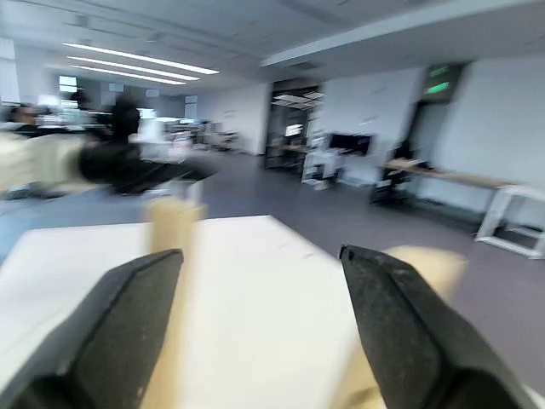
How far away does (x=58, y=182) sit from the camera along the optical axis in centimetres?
29.3

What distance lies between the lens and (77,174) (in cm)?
29.1

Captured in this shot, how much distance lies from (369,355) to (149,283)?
69mm

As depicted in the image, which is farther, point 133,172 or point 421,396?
point 133,172

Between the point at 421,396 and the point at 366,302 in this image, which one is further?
the point at 366,302

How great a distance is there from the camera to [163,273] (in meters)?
0.084

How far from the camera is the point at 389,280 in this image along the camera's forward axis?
2.69 inches

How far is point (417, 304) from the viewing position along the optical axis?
61mm

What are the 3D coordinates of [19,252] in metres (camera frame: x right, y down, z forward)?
(-0.540, 0.059, 0.552)

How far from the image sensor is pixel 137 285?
2.73 inches

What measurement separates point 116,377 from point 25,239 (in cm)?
76.4

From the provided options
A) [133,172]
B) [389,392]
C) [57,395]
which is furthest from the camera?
[133,172]

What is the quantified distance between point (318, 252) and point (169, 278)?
59.9cm

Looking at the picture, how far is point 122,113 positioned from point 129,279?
309 mm

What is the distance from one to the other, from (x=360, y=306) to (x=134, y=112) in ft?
1.103

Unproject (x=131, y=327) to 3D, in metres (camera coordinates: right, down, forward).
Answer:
(-0.035, 0.026, 0.066)

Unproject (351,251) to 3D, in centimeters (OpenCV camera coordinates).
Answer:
(2.9, 0.9, 9.1)

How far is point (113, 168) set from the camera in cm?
29.3

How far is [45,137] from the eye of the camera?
293 mm

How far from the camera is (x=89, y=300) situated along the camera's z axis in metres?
0.062

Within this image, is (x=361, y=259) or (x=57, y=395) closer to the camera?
(x=57, y=395)

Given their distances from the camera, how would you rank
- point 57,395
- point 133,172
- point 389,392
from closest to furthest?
point 57,395
point 389,392
point 133,172

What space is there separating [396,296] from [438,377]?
18 millimetres
